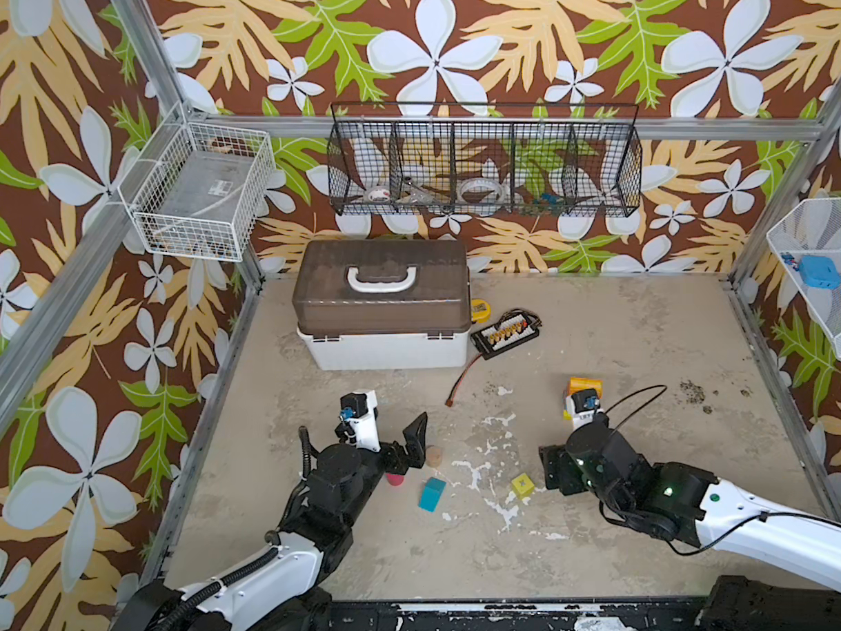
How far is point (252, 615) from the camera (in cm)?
51.2
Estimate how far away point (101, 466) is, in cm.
74.7
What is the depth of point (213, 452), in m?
0.95
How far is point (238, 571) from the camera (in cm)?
51.4
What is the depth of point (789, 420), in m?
1.01
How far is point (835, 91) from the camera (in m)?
0.91
